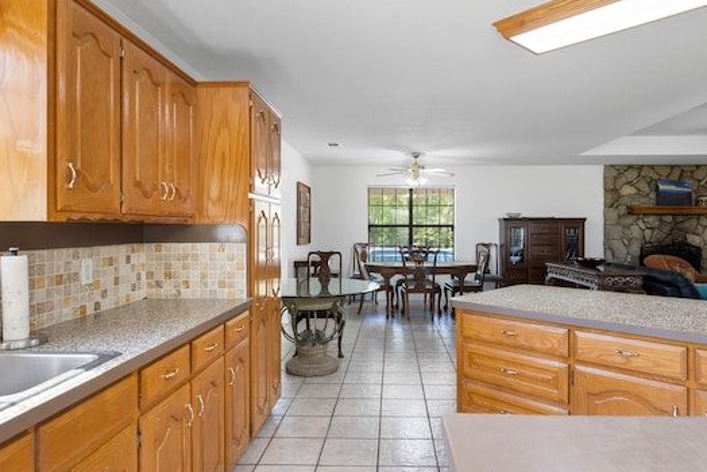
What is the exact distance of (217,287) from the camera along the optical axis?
2.45 m

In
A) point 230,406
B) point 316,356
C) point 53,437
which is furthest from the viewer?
point 316,356

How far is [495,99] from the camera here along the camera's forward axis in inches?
139

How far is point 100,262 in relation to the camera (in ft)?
7.09

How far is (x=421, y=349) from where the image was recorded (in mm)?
4323

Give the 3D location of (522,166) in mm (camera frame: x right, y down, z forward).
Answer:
(2988, -1224, 7256)

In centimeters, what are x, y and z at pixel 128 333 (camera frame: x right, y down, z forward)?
(-86, 37, 169)

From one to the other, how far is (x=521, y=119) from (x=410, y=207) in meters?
3.45

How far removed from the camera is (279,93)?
347 cm

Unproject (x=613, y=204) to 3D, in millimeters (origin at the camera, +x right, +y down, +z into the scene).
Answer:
(4481, -547, 7029)

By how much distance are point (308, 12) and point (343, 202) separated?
537cm

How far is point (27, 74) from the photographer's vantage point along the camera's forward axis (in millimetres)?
1368

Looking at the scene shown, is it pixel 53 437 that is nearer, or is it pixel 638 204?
pixel 53 437

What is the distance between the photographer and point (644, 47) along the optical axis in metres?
2.48

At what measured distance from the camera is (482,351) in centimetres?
230

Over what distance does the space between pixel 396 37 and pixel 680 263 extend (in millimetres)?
6289

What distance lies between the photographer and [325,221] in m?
7.53

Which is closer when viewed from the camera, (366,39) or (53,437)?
(53,437)

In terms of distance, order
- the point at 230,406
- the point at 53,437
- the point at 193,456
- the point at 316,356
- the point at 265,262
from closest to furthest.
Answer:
the point at 53,437 → the point at 193,456 → the point at 230,406 → the point at 265,262 → the point at 316,356

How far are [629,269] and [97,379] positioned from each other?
16.6 ft

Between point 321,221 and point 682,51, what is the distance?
18.8ft

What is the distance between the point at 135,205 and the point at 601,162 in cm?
701

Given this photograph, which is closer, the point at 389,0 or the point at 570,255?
the point at 389,0
